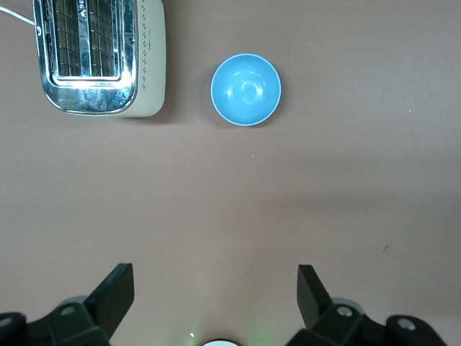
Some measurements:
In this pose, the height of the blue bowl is 0.046 m.
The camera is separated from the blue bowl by 0.569 m.
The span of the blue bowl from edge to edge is 0.135 m.
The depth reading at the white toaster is 0.435 m.
